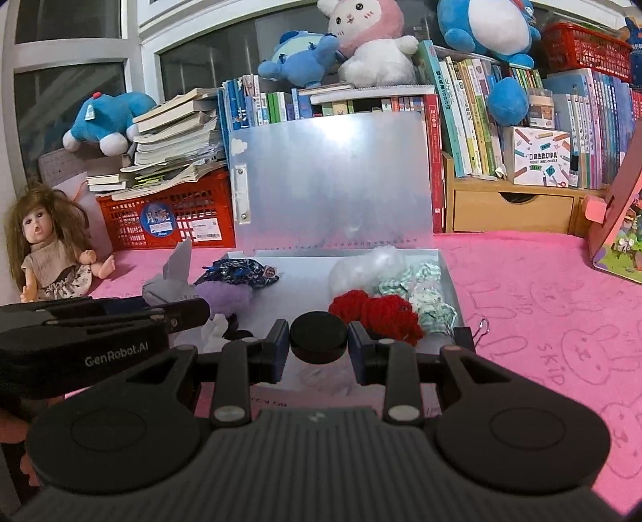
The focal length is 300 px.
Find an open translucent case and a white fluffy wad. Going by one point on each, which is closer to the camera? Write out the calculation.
Open translucent case: at (337, 177), depth ≈ 45.8 cm
White fluffy wad: at (365, 269), depth ≈ 30.0 cm
Compare the depths: 30.0 < 45.8
Closer to the camera: white fluffy wad
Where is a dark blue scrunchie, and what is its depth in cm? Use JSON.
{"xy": [237, 272], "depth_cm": 32.2}
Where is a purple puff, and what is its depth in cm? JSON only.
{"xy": [231, 299], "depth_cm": 30.0}
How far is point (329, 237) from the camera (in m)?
0.47
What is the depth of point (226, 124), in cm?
46.5
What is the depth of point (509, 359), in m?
0.22
